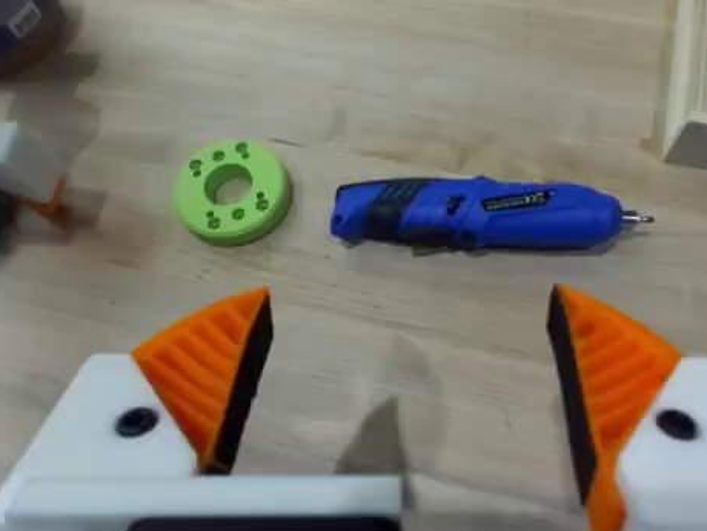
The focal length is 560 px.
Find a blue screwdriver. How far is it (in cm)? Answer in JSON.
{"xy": [478, 213], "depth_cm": 38.7}
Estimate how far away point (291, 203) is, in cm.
44.8
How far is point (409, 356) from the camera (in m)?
0.39
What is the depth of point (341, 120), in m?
0.48
